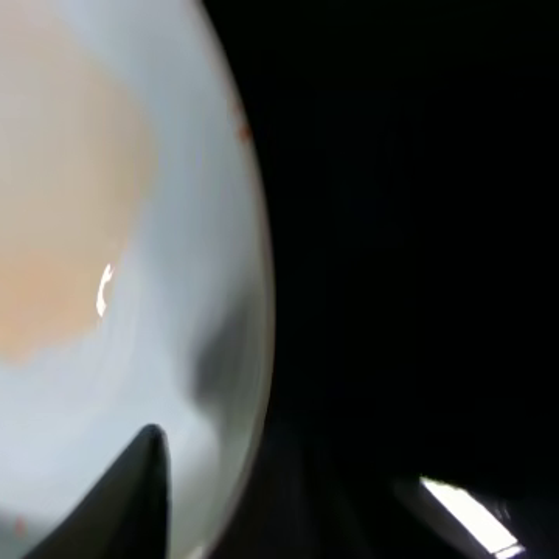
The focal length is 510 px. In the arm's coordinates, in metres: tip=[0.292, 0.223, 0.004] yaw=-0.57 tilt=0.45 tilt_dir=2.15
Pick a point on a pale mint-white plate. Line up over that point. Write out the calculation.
Pale mint-white plate: at (170, 367)
Where the gripper would land: (249, 425)
Error right in the image ≈ -0.019 m
Error up in the image ≈ 0.009 m
Image right, in the arm's axes = (cos(yaw), sin(yaw)) = (cos(-0.57), sin(-0.57)) = (0.842, -0.540)
Image up, in the arm's axes = (-sin(yaw), cos(yaw)) = (0.540, 0.842)
Move = error right × image right + error up × image up = -0.019 × (0.842, -0.540) + 0.009 × (0.540, 0.842) = (-0.011, 0.018) m
New position = tip + move = (0.292, 0.223) + (-0.011, 0.018) = (0.281, 0.241) m
Length of the move = √((-0.011)² + 0.018²) = 0.021 m
Lined up to begin with (within 0.02 m)? 0.021 ≥ 0.02, so no
